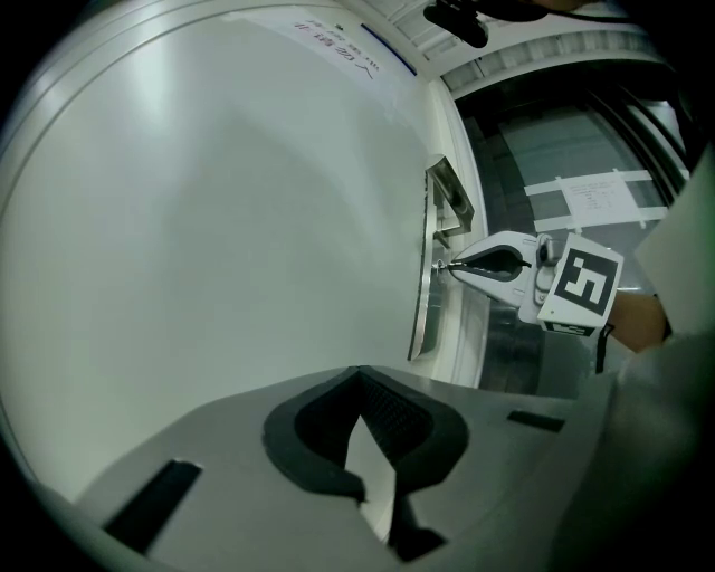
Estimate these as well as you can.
Now find how far the plate at pixel (422, 302) is from the spot at (229, 343). Roughly is fine.
Answer:
8 inches
Depth to the spot at (325, 174), please. Roughly is fine.
Answer:
5 inches
Distance of the plate at pixel (422, 302) from the lens? Roughly is fine.
Answer:
8 inches
I'd like to know which is nearer the camera: the spot at (410, 362) or the spot at (229, 343).
Answer:
the spot at (229, 343)
Which is the more faraway one, the spot at (268, 222) or the spot at (374, 253)?
Answer:
the spot at (374, 253)
Tell me the distance from the viewpoint to the spot at (468, 201). Roughly is fine.
Answer:
7 inches
